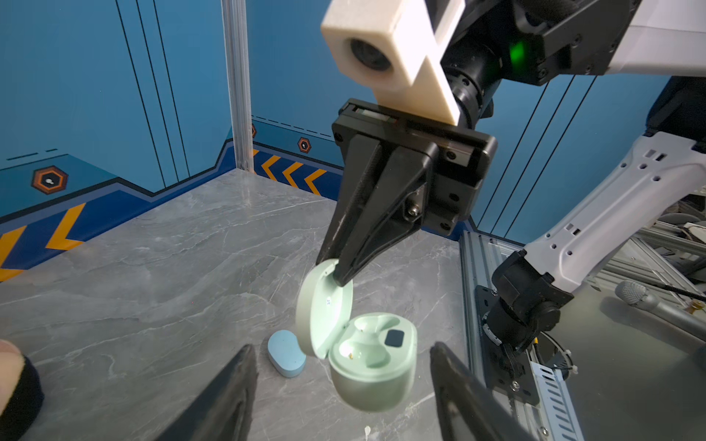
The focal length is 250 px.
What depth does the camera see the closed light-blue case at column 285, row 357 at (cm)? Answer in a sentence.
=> The closed light-blue case at column 285, row 357 has a depth from the camera of 32.9 centimeters.
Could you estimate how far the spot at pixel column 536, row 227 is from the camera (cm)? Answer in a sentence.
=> From the lens, the spot at pixel column 536, row 227 is about 63.5 centimeters away.
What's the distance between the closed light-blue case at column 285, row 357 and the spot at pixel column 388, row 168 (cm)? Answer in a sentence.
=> distance from the closed light-blue case at column 285, row 357 to the spot at pixel column 388, row 168 is roughly 29.5 centimeters
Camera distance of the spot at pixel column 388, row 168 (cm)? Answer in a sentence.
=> The depth of the spot at pixel column 388, row 168 is 13.9 centimeters.
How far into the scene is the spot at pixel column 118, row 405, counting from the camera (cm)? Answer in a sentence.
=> Seen from the camera, the spot at pixel column 118, row 405 lies at a depth of 28.4 centimeters.
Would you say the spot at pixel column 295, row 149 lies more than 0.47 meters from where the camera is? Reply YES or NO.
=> YES
